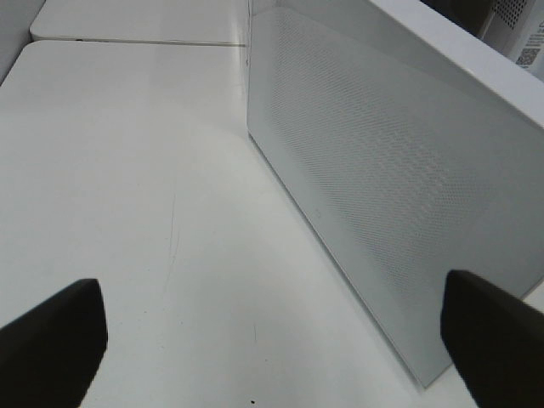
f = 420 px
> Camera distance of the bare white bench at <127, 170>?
51.4 cm
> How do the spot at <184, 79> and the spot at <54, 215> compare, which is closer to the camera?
the spot at <54, 215>
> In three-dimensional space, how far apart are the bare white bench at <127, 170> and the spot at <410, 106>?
35.9 cm
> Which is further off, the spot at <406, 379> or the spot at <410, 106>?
the spot at <406, 379>
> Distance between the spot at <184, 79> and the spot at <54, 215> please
28.2 cm
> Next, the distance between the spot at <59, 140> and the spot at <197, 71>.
22.7 cm
